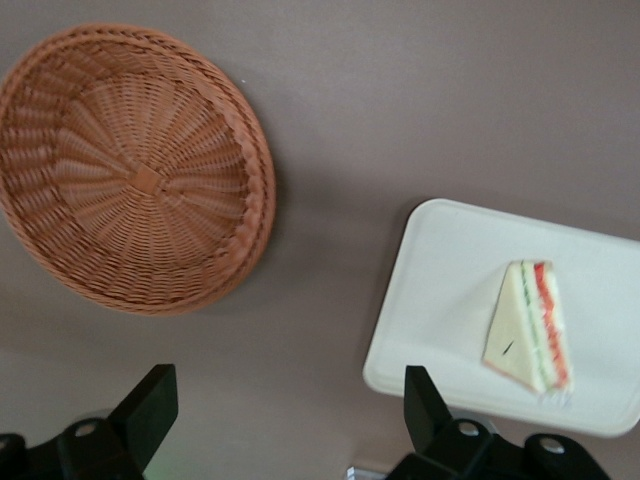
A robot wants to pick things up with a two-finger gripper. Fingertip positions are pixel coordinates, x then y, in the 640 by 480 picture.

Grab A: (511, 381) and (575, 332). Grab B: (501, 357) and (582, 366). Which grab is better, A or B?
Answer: B

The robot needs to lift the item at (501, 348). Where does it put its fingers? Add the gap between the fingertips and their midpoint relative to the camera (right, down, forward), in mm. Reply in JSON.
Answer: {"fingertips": [[499, 378], [578, 372]], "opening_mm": 84, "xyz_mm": [236, 143, 422]}

